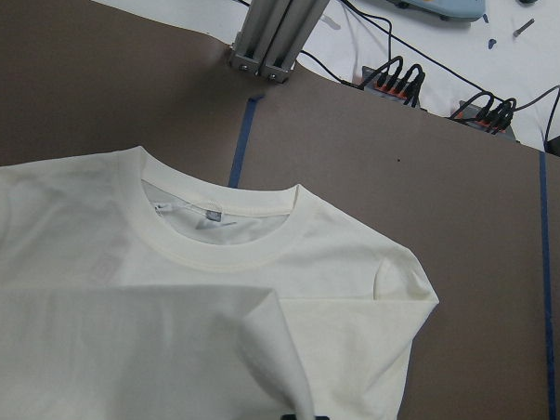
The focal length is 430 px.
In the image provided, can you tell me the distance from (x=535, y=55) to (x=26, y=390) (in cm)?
91.7

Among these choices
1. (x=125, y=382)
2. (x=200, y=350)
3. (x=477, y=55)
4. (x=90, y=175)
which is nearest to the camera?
(x=200, y=350)

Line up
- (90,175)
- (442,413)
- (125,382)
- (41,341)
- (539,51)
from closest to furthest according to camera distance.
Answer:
(125,382)
(41,341)
(90,175)
(442,413)
(539,51)

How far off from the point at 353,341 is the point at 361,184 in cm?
17.0

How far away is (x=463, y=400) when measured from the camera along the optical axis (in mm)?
448

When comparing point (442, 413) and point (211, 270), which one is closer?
point (211, 270)

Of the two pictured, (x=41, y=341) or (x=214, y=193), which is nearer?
(x=41, y=341)

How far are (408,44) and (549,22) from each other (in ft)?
1.169

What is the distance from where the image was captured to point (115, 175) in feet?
1.329

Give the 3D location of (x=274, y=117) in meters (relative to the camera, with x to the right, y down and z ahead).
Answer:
(-0.006, -0.102, 0.476)

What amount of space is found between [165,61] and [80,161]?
141mm

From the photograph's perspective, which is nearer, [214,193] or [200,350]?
[200,350]

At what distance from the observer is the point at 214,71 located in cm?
47.0

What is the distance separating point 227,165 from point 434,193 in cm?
24.8

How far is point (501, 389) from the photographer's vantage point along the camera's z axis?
1.523ft

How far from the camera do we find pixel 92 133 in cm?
41.0

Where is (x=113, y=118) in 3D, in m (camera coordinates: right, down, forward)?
(-0.162, -0.089, 0.421)

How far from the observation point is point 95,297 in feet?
1.063

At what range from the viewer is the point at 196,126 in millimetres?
444

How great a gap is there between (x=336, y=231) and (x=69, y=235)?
0.258 meters

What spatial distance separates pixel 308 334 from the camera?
0.417m

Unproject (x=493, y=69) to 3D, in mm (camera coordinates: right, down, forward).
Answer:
(371, -245, 754)

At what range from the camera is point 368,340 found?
1.426ft
